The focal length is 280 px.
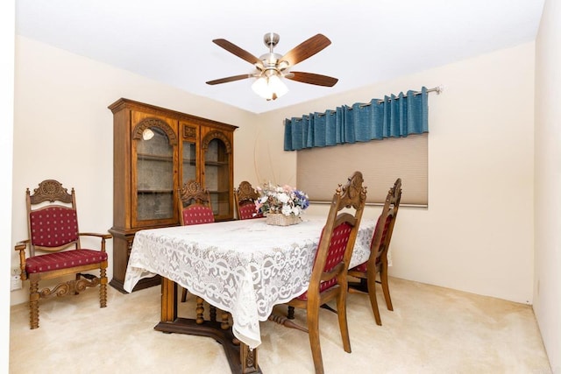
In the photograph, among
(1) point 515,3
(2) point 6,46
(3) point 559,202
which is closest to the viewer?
(2) point 6,46

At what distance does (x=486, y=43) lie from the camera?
257 cm

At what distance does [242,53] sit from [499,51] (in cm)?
247

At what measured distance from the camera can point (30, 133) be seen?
8.33ft

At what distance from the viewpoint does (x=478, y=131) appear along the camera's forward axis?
2.77m

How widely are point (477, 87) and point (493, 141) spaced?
0.57m

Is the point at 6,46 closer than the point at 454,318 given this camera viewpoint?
Yes

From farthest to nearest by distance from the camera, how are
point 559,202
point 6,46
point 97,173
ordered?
point 97,173 > point 559,202 > point 6,46

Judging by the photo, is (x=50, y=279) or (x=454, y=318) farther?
(x=50, y=279)

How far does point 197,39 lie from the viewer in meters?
2.52

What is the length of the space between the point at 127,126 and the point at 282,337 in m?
2.44

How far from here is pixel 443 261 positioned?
117 inches

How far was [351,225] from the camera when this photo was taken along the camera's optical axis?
1.70 metres

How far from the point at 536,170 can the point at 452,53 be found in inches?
51.8

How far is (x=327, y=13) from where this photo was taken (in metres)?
2.15

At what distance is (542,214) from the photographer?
2082mm

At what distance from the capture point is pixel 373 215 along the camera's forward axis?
3.45 meters

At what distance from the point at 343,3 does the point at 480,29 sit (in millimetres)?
1269

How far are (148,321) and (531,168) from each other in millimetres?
3481

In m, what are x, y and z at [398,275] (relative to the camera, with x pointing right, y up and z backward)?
(1.37, -1.03, -3.28)

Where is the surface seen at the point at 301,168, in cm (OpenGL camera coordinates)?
(32, 27, -418)

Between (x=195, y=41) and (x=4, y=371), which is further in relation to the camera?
(x=195, y=41)

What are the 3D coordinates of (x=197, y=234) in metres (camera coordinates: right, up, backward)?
(-0.55, -0.31, -1.86)
